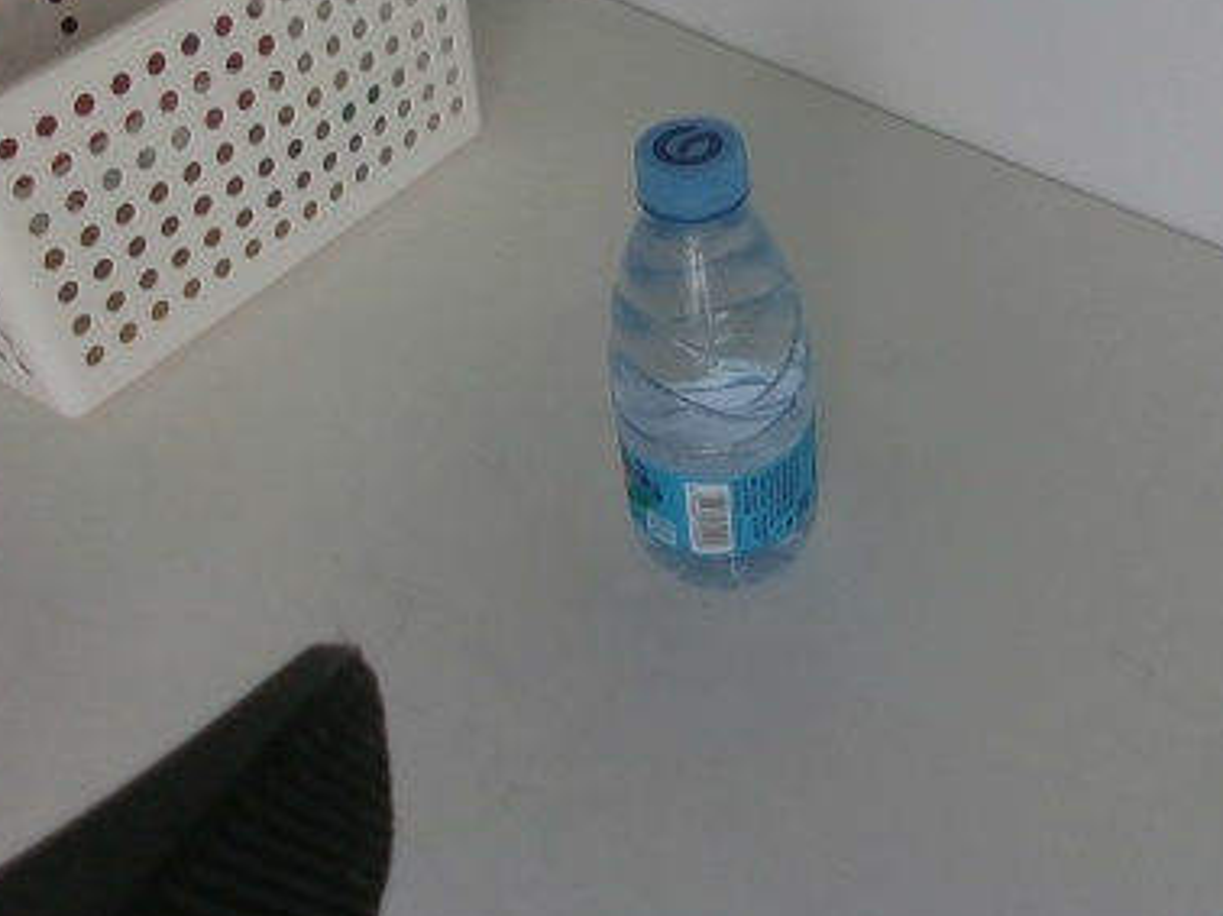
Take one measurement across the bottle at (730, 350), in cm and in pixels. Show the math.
Actual size: about 6.0 cm
Opposite edges: (609, 361), (806, 344)
Size in the image = sqrt((806 - 609)^2 + (361 - 344)^2) = 198 px
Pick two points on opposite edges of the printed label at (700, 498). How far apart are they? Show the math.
Actual size: about 6.3 cm
Opposite edges: (630, 506), (817, 486)
Size in the image = sqrt((817 - 630)^2 + (506 - 486)^2) = 188 px
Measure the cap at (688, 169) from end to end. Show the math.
Actual size: about 2.9 cm
Opposite edges: (639, 175), (746, 164)
Size in the image = sqrt((746 - 639)^2 + (175 - 164)^2) = 108 px
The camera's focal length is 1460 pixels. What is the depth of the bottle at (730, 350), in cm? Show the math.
Distance from the camera = focal length * actual size / size in the image = 1460 * 6.0 / 198 = 44.2 cm
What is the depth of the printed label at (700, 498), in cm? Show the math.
Distance from the camera = focal length * actual size / size in the image = 1460 * 6.3 / 188 = 48.9 cm
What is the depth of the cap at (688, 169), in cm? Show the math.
Distance from the camera = focal length * actual size / size in the image = 1460 * 2.9 / 108 = 39.2 cm
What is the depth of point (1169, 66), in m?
0.572
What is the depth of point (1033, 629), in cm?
47.8
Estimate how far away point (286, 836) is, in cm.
9.7
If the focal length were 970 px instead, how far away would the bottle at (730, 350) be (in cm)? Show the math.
Distance from the camera = focal length * actual size / size in the image = 970 * 6.0 / 198 = 29.4 cm
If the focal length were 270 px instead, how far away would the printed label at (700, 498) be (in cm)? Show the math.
Distance from the camera = focal length * actual size / size in the image = 270 * 6.3 / 188 = 9.0 cm
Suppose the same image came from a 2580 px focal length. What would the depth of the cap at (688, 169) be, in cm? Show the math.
Distance from the camera = focal length * actual size / size in the image = 2580 * 2.9 / 108 = 69.3 cm
